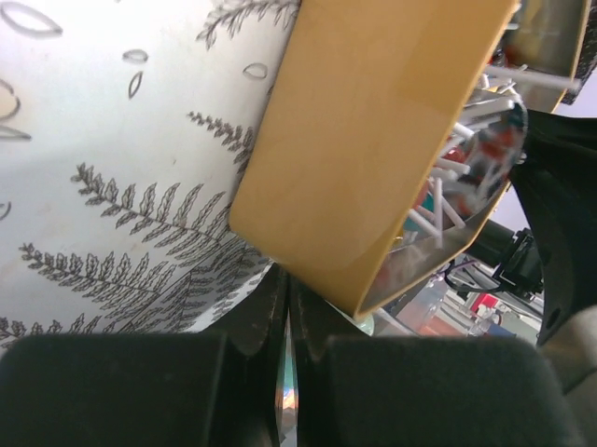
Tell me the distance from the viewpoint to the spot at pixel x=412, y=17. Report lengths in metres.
0.083

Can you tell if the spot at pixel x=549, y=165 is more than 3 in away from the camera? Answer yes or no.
yes

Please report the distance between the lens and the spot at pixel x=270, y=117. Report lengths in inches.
4.1

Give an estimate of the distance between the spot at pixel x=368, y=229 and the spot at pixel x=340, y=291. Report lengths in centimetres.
1.9

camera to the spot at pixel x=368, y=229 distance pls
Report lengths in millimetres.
95

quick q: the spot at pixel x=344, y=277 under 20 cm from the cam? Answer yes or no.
yes

